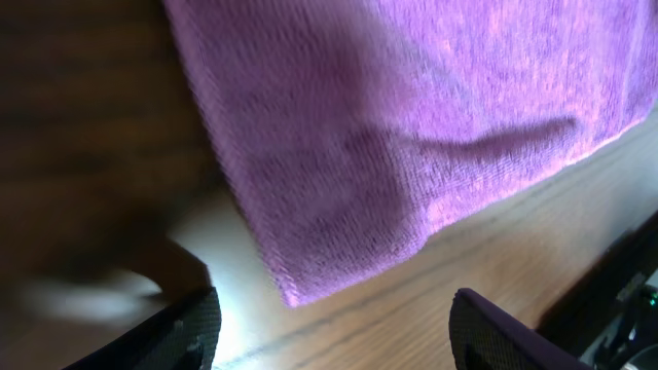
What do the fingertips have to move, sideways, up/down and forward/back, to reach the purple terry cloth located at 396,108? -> 2.2 cm to the right, then 4.6 cm up, then 4.0 cm forward
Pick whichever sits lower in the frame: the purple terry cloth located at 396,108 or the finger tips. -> the finger tips
